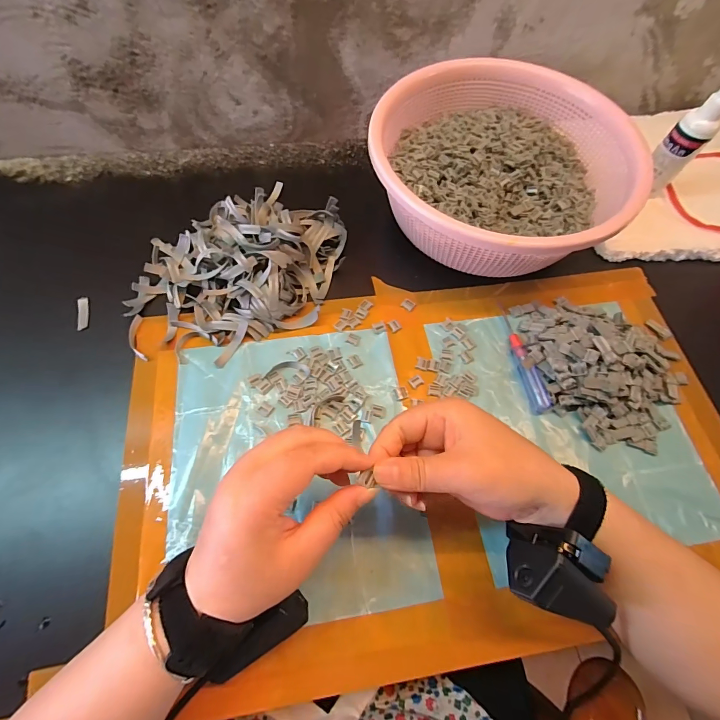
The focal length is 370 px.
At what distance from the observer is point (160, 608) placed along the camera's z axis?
21.4 cm

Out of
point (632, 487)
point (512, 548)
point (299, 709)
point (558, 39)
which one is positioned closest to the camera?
point (512, 548)

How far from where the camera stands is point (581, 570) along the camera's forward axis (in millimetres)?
218

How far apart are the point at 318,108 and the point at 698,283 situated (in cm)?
50.6

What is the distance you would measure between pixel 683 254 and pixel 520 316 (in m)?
0.206

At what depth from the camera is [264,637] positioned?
0.248 meters

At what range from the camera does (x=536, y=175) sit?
1.400ft

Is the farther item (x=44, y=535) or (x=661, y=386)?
(x=661, y=386)

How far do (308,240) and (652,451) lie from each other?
1.292 feet

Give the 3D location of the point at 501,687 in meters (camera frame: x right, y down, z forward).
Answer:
(0.176, 0.406, 0.472)

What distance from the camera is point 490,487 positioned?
0.725 ft

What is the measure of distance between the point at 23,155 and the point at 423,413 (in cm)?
59.9

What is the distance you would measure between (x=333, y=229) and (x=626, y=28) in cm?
42.2

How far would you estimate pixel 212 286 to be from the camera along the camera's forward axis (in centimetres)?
39.5

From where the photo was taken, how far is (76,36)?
14.76 inches

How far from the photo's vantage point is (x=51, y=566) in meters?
0.294

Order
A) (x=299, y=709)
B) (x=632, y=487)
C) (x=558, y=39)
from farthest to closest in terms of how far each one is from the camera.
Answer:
1. (x=558, y=39)
2. (x=299, y=709)
3. (x=632, y=487)

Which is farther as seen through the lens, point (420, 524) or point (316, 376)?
point (316, 376)

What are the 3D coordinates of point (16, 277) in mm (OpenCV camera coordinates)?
(-362, -88, 392)

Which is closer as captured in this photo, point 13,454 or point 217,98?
point 13,454

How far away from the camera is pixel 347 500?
226 millimetres

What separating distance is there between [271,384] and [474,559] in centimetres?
23.1

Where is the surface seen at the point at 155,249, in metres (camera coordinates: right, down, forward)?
(-0.219, -0.119, 0.398)
